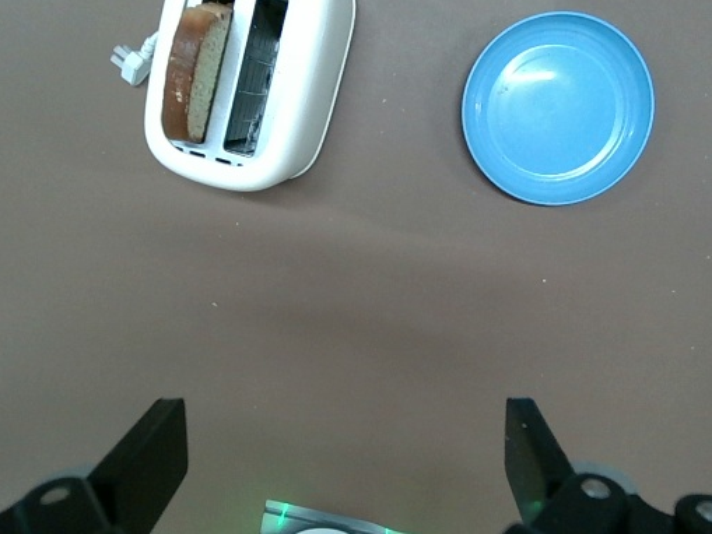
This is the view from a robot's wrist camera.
> Depth check: which is nearer the camera, the slice at <199, 44> or the blue plate at <560, 94>?
slice
> Report the longest visible dimension of the slice at <199, 44>. Use centimeters. Number only.
10.2
> Determine the physical width of the blue plate at <560, 94>. Use centimeters. Number only.
19.7
